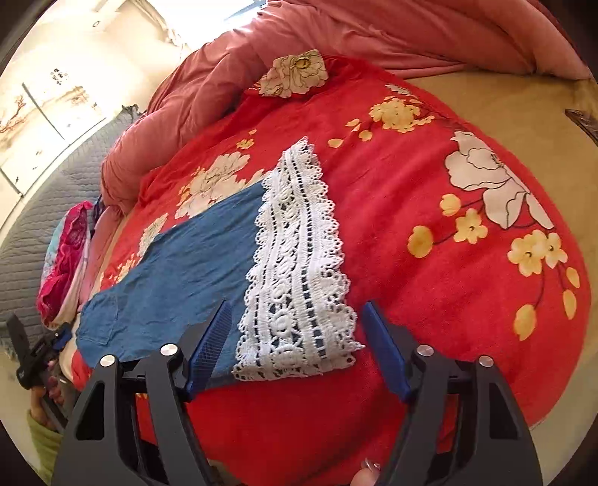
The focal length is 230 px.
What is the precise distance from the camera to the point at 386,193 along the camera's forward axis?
150 millimetres

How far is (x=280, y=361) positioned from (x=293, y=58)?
0.46 m

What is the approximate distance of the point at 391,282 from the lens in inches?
4.47

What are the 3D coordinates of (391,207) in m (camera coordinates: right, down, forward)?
(0.061, -0.024, 0.142)

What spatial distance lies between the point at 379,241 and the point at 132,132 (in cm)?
84.2

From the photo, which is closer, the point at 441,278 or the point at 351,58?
the point at 441,278

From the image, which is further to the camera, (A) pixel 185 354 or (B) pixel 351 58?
(B) pixel 351 58

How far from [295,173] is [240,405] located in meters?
0.18

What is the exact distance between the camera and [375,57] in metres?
0.31

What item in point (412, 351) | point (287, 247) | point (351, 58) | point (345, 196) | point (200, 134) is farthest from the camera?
point (200, 134)

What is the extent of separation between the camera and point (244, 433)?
10.3 centimetres

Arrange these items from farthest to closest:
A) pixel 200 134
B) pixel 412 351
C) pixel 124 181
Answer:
pixel 124 181, pixel 200 134, pixel 412 351

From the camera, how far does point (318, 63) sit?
0.33 m

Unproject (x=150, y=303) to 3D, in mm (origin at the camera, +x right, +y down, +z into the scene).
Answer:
(-178, 72, 227)

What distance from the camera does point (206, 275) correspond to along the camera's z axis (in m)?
0.20

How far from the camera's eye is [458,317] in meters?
0.09

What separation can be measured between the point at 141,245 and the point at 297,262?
462 millimetres

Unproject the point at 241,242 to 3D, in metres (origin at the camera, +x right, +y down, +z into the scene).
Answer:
(-0.050, 0.000, 0.196)

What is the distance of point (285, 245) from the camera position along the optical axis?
0.15 meters

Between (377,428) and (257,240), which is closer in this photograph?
(377,428)

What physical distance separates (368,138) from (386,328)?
0.20m

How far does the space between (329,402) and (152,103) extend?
98.8 centimetres

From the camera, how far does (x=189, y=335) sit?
82 mm
